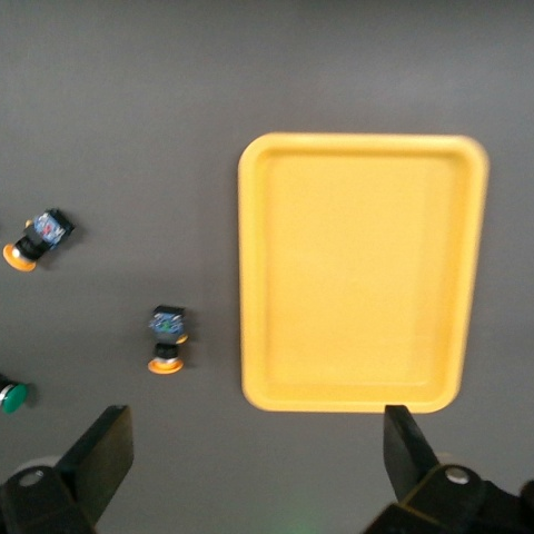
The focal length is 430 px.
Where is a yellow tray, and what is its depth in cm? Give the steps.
Position in the image: (359, 225)
Edge pixels: (361, 411), (364, 134)
Apparent size = √((364 − 361)² + (411 − 134)²) = 277 px
Real size ≈ 33.4 cm
Depth = focal length × real size / apparent size = 430 × 33.4 / 277 = 51.8 cm
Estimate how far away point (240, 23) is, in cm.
45.6
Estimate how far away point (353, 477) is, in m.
0.60
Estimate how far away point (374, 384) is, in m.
0.56
